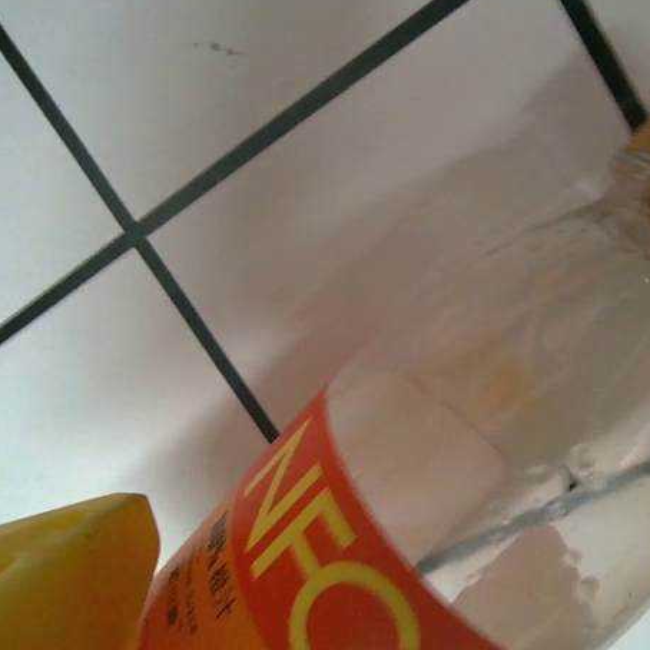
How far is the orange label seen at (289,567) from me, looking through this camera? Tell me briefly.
Roughly 0.075m from the viewpoint.
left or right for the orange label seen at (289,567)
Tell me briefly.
Confirmed: left.
